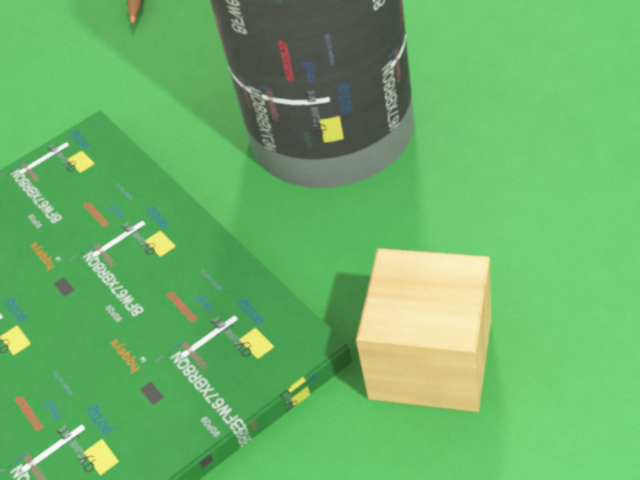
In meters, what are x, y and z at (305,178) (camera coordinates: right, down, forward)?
(-0.005, -0.022, 0.356)

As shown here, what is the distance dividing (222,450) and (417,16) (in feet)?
0.693

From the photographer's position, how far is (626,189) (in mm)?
337

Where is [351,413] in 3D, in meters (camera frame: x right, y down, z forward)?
(0.009, 0.052, 0.297)

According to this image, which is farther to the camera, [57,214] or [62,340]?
[57,214]

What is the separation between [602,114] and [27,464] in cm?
23.1

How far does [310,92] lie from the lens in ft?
1.060

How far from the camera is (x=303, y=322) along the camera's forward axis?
31.0 centimetres

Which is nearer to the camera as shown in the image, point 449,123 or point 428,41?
point 449,123

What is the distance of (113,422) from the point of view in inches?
11.66

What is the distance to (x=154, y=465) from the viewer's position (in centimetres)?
28.5

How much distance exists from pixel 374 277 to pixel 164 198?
0.333 feet

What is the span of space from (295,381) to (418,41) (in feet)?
0.559

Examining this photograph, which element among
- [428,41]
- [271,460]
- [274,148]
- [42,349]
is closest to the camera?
[271,460]

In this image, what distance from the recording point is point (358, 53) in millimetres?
317

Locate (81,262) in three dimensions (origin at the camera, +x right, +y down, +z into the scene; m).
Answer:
(-0.082, 0.008, 0.340)

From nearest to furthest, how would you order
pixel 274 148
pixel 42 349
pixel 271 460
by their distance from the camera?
pixel 271 460
pixel 42 349
pixel 274 148

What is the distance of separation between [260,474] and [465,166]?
135mm

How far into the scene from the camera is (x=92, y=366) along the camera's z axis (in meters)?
0.311

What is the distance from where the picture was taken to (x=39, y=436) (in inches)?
11.68

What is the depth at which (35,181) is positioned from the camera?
37.0 centimetres

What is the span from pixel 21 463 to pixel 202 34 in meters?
0.210
